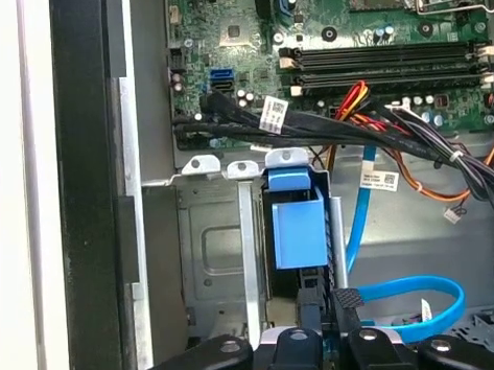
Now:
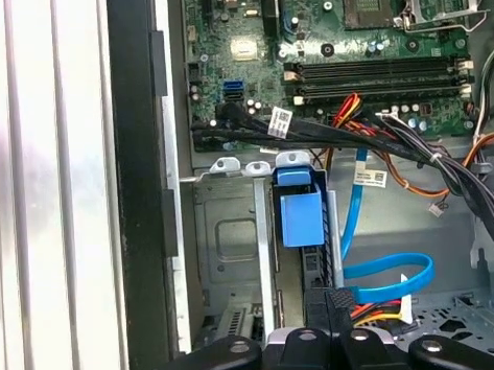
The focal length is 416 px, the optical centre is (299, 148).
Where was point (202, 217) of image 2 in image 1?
[186, 224]
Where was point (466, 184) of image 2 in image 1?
[493, 187]
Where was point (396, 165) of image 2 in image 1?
[408, 165]
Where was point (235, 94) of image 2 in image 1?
[224, 84]
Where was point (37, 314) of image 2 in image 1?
out of view
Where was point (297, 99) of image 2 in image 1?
[294, 90]
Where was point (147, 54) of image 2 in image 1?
[99, 23]
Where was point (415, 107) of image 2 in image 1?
[429, 99]
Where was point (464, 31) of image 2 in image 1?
[484, 13]
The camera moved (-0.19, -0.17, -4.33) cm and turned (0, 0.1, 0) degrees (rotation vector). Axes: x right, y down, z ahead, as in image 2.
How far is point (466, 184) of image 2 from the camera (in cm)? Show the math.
In image 1: (493, 187)
Lens distortion: small
With the camera's turn undone = (493, 187) rotated by (0, -0.1, 0) degrees = (492, 187)
Shift in x = 492 - 466 = 26 px
Pixels from centre = 492 - 299 = 193 px
Depth = (focal length × move right - pixels from centre × move ahead) / shift = (416 × (-0.19) - 193 × (-4.33)) / 26 = (-79.04 - (-835.69)) / 26 = 756.65 / 26 = 29.1 cm
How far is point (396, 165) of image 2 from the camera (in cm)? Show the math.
In image 1: (408, 165)
Lens distortion: small
With the camera's turn undone = (408, 165) rotated by (0, -0.1, 0) degrees = (407, 165)
Shift in x = 407 - 396 = 11 px
Pixels from centre = 407 - 299 = 108 px
Depth = (focal length × move right - pixels from centre × move ahead) / shift = (416 × (-0.19) - 108 × (-4.33)) / 11 = (-79.04 - (-467.64)) / 11 = 388.6 / 11 = 35.3 cm
